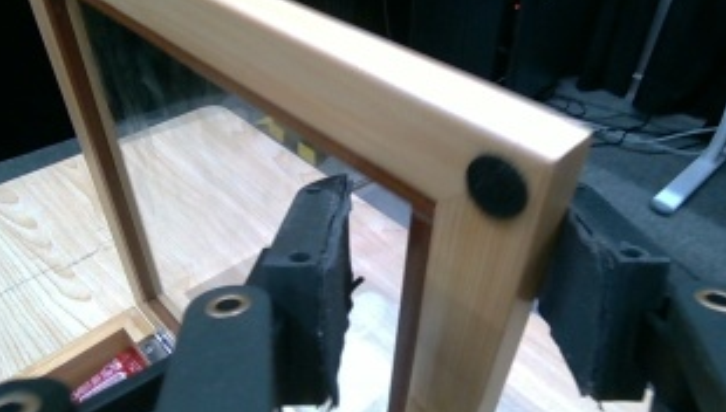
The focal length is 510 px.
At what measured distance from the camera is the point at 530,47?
1596 mm

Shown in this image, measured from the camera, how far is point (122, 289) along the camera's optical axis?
1.428ft

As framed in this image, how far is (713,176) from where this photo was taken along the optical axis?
5.256ft

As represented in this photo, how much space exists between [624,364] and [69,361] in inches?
12.37

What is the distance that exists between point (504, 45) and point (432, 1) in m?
0.267

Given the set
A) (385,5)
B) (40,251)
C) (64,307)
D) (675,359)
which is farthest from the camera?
(385,5)

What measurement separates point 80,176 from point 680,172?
5.680ft

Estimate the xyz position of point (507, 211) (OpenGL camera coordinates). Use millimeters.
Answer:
(21, -1, -73)

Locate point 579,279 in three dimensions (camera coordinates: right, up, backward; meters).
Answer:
(0.033, -0.011, -0.075)

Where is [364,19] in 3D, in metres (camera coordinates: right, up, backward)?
(0.005, 0.580, -1.557)

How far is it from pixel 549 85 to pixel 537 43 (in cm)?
33.8

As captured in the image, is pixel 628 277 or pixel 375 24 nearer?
pixel 628 277

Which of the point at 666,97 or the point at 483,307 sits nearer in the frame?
the point at 483,307

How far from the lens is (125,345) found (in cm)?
32.4

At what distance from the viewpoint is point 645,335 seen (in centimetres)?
7.0

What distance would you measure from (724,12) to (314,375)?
2.016 metres

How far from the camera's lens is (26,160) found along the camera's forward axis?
1.254 meters

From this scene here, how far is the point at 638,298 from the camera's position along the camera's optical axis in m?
0.069

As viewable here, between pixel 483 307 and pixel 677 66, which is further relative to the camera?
pixel 677 66

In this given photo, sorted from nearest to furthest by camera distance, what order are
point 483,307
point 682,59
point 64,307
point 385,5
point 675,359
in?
point 675,359, point 483,307, point 64,307, point 385,5, point 682,59

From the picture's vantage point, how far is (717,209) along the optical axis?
4.872 feet

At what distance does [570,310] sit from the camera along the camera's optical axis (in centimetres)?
7.9

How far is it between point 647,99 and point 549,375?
1.837m
